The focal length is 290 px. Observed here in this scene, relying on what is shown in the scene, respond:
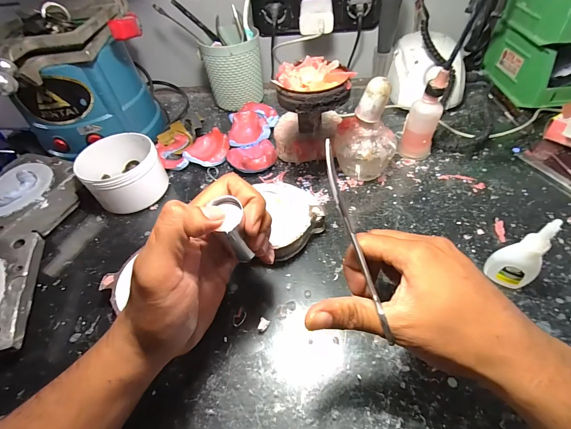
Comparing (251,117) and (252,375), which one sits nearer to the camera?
(252,375)

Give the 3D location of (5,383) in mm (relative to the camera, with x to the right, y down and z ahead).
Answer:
(-243, 147, 255)

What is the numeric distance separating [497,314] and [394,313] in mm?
60

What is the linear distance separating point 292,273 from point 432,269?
15.0 centimetres

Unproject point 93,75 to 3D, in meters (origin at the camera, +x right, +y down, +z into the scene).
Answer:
(-0.233, -0.168, 0.354)

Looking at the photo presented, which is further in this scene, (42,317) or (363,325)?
(42,317)

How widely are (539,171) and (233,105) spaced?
17.86 inches

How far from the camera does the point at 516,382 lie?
0.16 metres

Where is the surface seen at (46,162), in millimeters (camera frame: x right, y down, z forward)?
(-313, -68, 385)

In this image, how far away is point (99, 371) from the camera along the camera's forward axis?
17.4 cm

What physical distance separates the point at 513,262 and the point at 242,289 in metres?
0.25

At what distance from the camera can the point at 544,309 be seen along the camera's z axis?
26.5 centimetres

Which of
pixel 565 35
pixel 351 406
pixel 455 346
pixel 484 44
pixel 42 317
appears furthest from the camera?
pixel 484 44

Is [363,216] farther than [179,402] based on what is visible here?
Yes

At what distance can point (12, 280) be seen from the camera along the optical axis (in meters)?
0.27

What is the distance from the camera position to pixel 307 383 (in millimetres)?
239

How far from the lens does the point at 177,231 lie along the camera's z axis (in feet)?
0.52

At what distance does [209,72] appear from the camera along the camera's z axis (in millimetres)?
477

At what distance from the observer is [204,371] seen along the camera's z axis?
249 millimetres

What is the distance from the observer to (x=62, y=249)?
369mm

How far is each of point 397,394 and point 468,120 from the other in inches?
16.50

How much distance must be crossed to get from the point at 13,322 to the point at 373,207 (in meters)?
0.37

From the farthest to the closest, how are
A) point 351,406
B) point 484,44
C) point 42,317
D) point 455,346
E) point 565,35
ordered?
point 484,44 → point 565,35 → point 42,317 → point 351,406 → point 455,346
